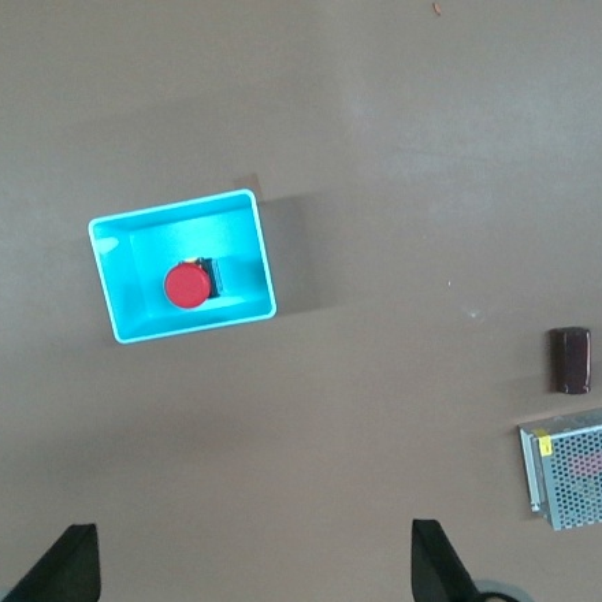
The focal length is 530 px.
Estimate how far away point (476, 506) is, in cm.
55.6
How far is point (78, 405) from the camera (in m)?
0.553
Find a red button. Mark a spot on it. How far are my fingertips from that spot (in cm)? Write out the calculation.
Where the fingertips would meet: pixel (258, 534), depth: about 16.4 cm
Red button: pixel (188, 283), depth: about 44.3 cm
Ahead = object depth - fingertip depth = 44.3 - 16.4 = 27.9 cm
Right of the fingertips: about -7.6 cm
Down from the fingertips: about -10.4 cm
Straight-line distance = sqrt(ahead^2 + right^2 + down^2) = sqrt(27.9^2 + (-7.6)^2 + (-10.4)^2) = 30.7 cm
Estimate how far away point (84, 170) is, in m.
0.510
